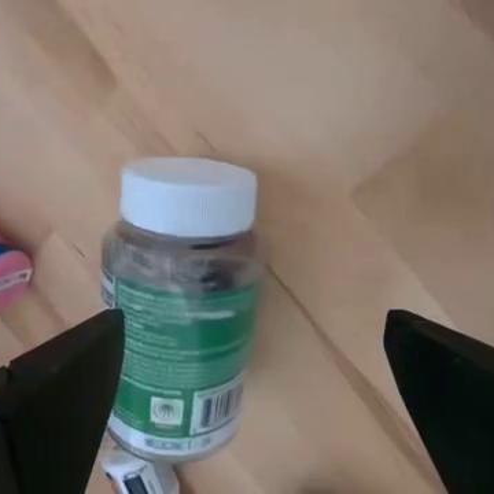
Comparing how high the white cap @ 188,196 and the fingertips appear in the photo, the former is higher.
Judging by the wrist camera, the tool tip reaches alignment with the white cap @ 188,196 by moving up.
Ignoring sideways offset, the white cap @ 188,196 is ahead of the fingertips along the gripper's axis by 4.5 cm.
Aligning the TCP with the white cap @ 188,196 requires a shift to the left.
